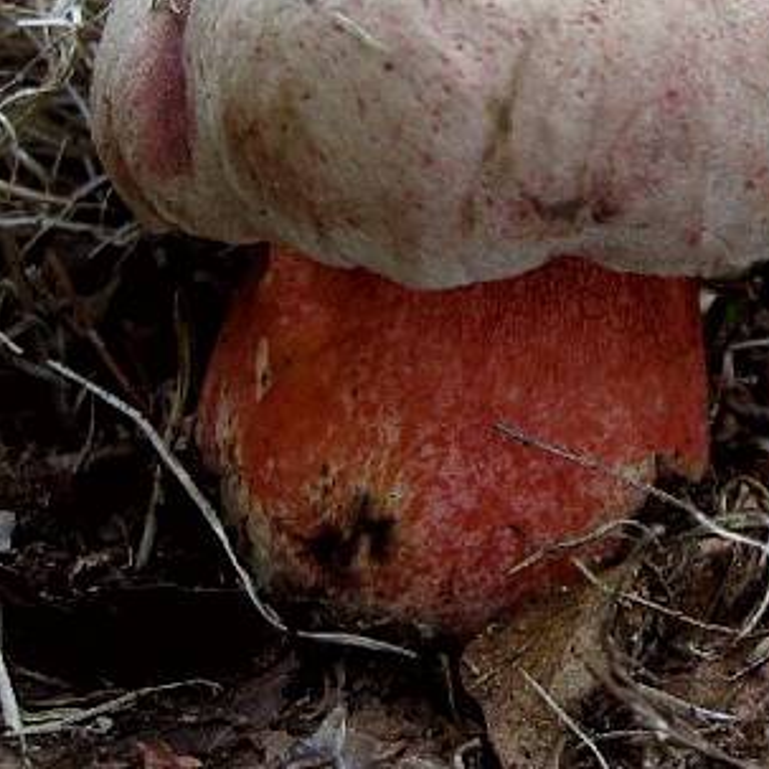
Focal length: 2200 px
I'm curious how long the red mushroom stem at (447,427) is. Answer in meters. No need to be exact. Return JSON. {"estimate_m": 0.07}
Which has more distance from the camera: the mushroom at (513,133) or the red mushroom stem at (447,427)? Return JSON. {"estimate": "red mushroom stem"}
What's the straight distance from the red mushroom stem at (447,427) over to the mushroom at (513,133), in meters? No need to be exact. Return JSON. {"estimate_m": 0.06}
